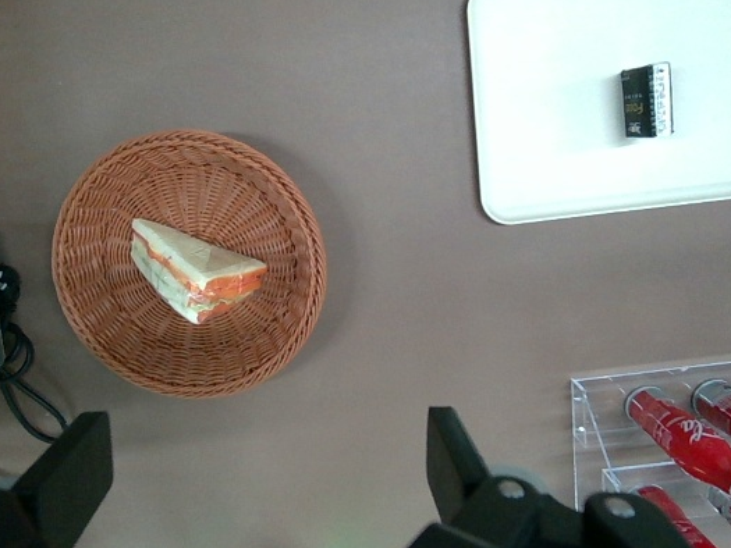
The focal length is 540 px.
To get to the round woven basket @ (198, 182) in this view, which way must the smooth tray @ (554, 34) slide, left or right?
left
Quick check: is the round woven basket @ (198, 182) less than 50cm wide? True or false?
true
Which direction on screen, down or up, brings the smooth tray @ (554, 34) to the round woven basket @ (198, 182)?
down
